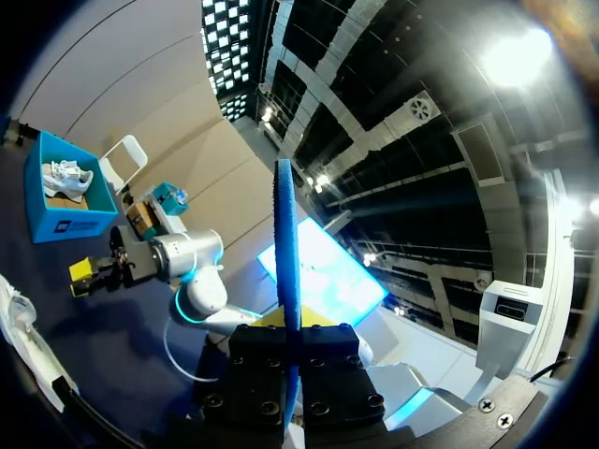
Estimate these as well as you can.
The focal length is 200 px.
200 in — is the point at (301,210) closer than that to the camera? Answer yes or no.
Yes.

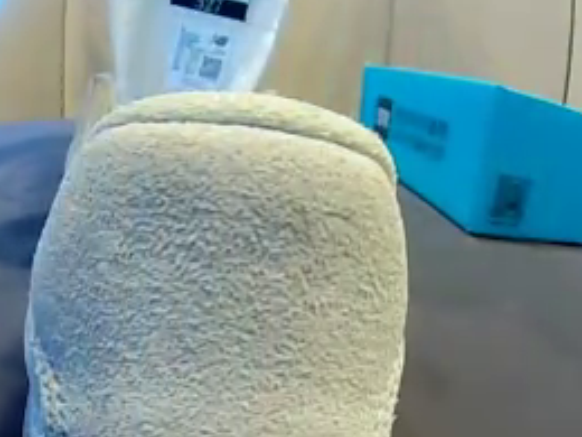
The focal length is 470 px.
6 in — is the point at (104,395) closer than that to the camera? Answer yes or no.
Yes.

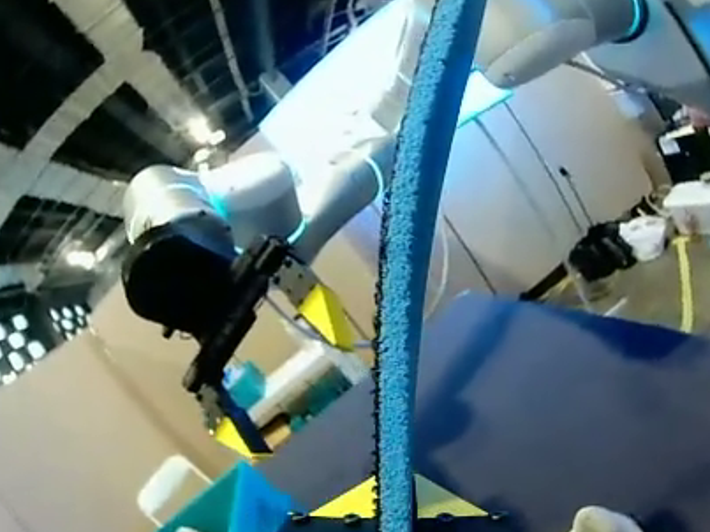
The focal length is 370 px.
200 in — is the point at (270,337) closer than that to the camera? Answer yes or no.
Yes.

